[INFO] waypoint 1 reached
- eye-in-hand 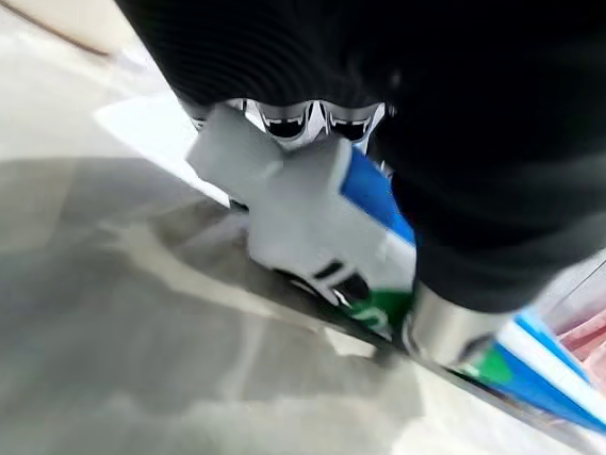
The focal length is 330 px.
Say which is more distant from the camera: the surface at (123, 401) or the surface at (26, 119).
The surface at (26, 119).

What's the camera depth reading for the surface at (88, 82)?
7.1 inches.

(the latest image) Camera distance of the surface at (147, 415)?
2.7 inches.

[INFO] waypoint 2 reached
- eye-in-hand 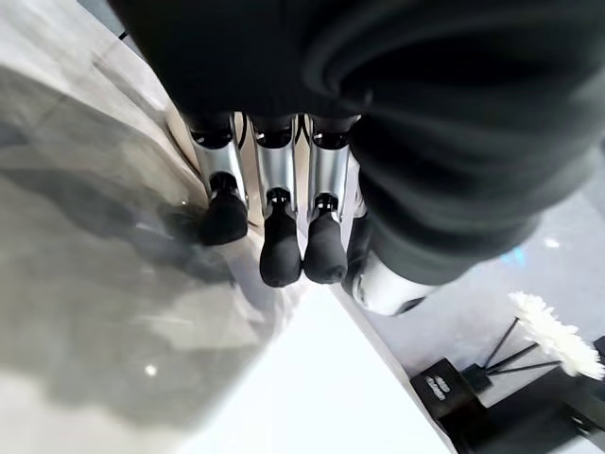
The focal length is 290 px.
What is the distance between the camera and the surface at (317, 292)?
6.6 inches.

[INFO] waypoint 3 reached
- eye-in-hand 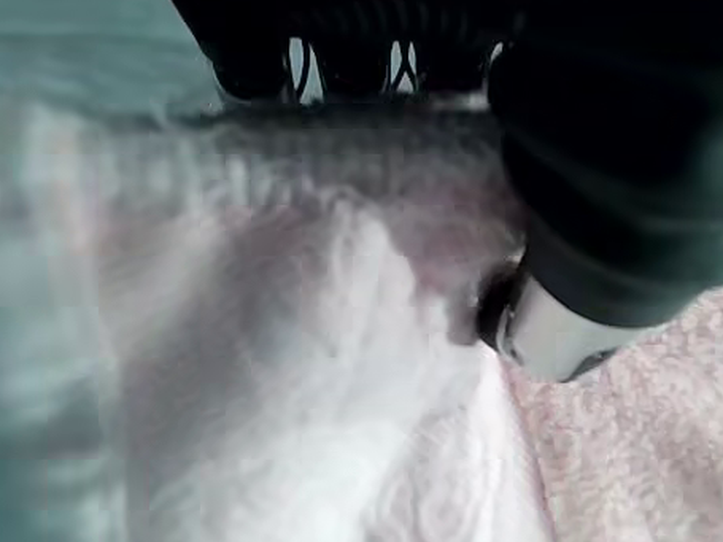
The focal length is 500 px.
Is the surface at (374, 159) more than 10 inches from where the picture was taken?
No.

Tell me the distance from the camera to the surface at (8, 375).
6.6 inches.

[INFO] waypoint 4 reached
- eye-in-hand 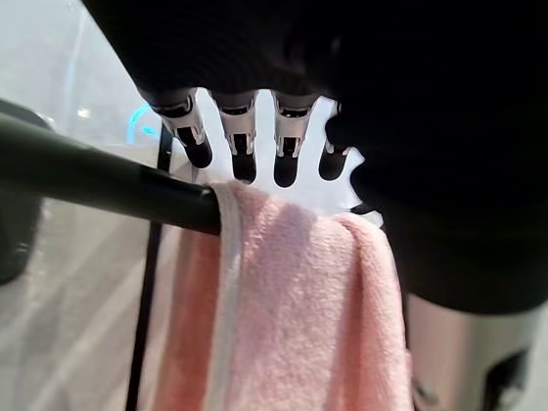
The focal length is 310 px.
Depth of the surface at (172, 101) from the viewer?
4.3 inches.

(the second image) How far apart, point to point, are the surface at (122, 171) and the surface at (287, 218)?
2.9 inches.

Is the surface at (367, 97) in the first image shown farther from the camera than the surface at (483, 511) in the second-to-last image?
No.

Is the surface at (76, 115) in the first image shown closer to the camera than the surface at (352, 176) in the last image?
No.

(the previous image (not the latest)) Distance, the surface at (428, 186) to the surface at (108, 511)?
5.2 inches.

